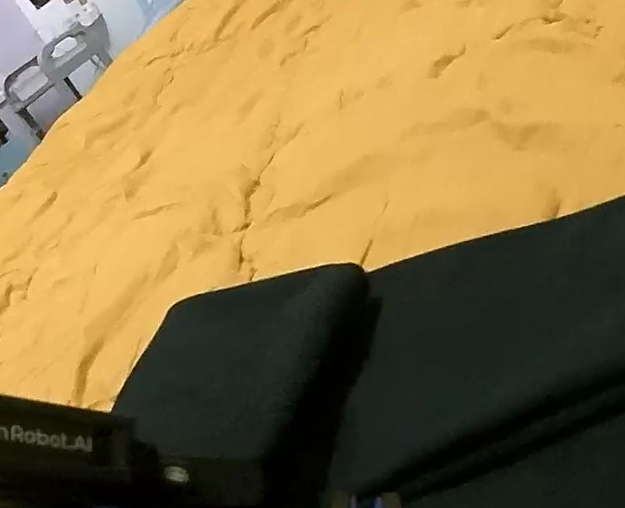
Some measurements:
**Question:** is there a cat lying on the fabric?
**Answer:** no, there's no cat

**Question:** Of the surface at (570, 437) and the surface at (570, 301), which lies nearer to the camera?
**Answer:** surface at (570, 437)

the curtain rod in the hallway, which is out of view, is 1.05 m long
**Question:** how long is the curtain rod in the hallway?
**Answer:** 1.05 m

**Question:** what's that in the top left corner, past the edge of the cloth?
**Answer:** looks like some grey furniture with a curved frame

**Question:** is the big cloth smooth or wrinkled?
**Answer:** it's wrinkled, with creases all over it.

